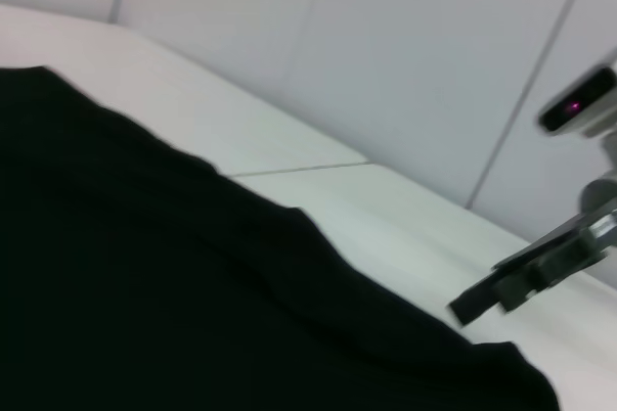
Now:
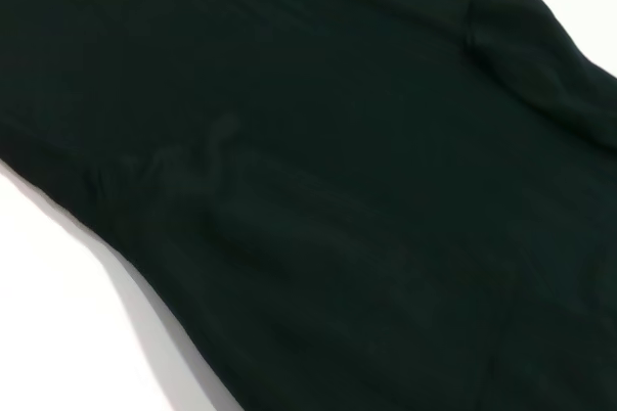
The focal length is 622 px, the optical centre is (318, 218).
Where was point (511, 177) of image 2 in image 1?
[272, 401]
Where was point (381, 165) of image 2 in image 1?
[121, 405]
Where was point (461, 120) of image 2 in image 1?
[223, 339]
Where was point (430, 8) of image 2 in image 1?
[198, 222]
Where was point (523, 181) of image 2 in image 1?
[285, 404]
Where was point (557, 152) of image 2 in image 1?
[321, 366]
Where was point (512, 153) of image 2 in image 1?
[275, 372]
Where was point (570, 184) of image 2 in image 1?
[334, 401]
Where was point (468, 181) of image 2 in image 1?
out of view
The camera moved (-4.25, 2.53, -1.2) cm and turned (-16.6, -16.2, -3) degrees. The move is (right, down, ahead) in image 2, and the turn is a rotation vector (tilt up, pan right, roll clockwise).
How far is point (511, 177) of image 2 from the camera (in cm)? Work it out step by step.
Same point in image 1: (272, 401)
Lens distortion: small
Corrected for the turn = (272, 401) rotated by (16.6, 16.2, 3) degrees = (445, 218)
Disparity in x = 445 - 511 = -66 px
Pixels from centre = 445 - 318 = 127 px
Depth = (focal length * move right - pixels from centre * move ahead) / disparity = (622 * (-4.25) - 127 * (-1.2)) / (-66) = (-2643.5 - (-152.4)) / (-66) = -2491.1 / (-66) = 37.7 cm
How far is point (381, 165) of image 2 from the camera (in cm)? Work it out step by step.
Same point in image 1: (121, 405)
Lens distortion: small
Corrected for the turn = (121, 405) rotated by (16.6, 16.2, 3) degrees = (304, 209)
Disparity in x = 304 - 381 = -77 px
Pixels from centre = 304 - 318 = -14 px
Depth = (focal length * move right - pixels from centre * move ahead) / disparity = (622 * (-4.25) - (-14) * (-1.2)) / (-77) = (-2643.5 - 16.8) / (-77) = -2660.3 / (-77) = 34.5 cm
